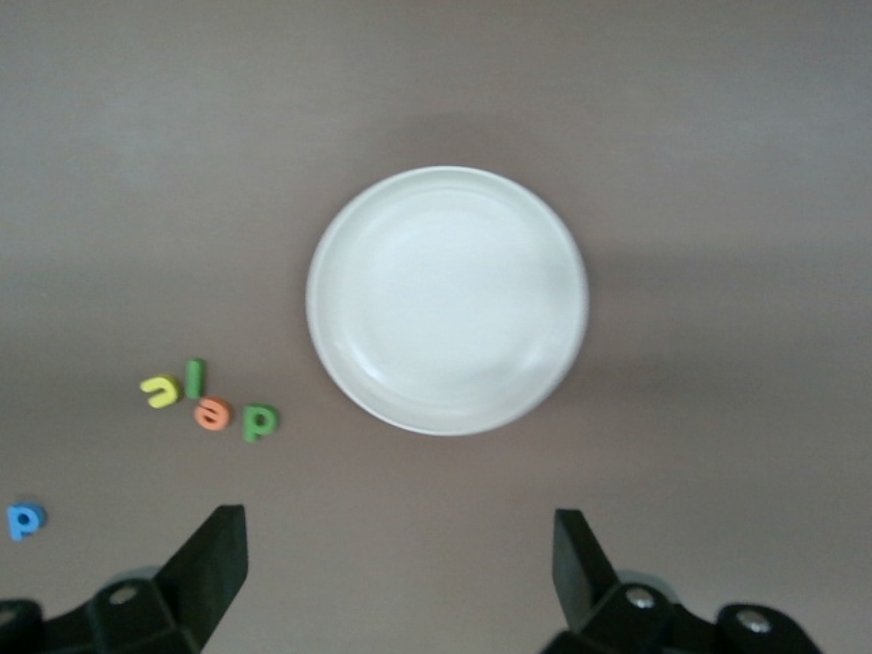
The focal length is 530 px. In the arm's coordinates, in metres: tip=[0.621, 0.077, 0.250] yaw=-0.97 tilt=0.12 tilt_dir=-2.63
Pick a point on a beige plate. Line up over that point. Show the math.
Beige plate: pixel (448, 301)
Going straight down, the gripper lands at: (425, 330)
Gap right in the image ≈ 0.018 m
Gap up in the image ≈ 0.023 m
Image right, in the arm's axes = (cos(yaw), sin(yaw)) = (cos(-0.97), sin(-0.97)) = (0.565, -0.825)
Image up, in the arm's axes = (-sin(yaw), cos(yaw)) = (0.825, 0.565)
Move = gap right × image right + gap up × image up = 0.018 × (0.565, -0.825) + 0.023 × (0.825, 0.565) = (0.029, -0.002) m
Goal = tip + move = (0.621, 0.077) + (0.029, -0.002) = (0.650, 0.075) m
Length of the move = √(0.029² + (-0.002)²) = 0.029 m
Lined up before moving (within 0.02 m)? 0.029 ≥ 0.02, so no
